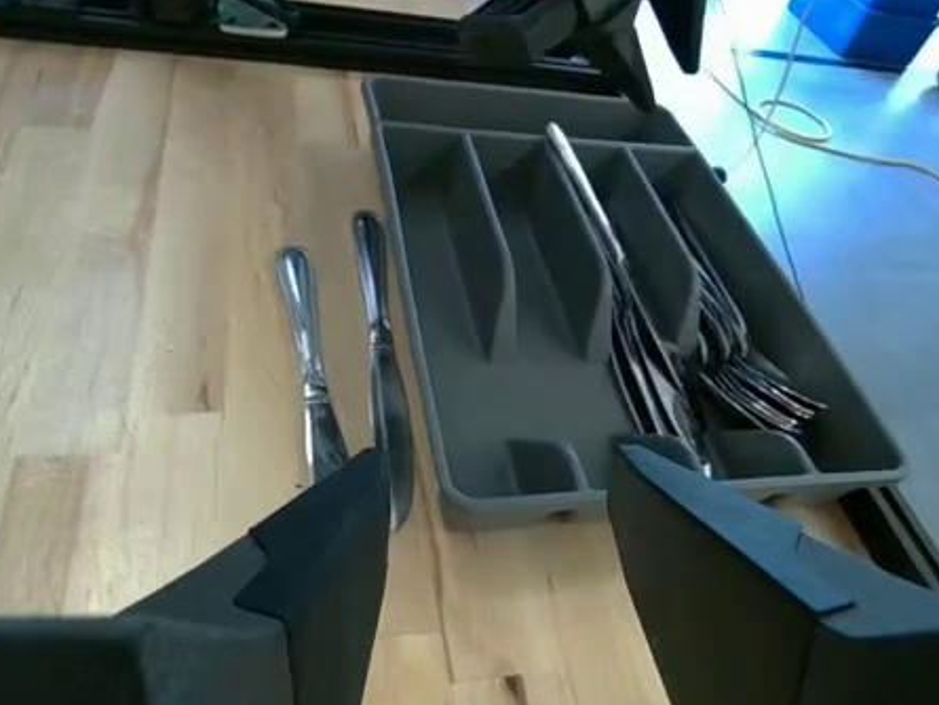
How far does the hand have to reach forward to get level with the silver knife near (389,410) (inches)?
9 inches
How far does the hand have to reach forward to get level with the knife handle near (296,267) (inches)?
12 inches
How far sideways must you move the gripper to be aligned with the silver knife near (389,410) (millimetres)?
Left 38 millimetres
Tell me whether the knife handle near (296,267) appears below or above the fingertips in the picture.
Above
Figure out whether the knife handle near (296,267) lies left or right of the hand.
Left
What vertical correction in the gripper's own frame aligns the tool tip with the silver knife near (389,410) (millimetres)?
Down 89 millimetres
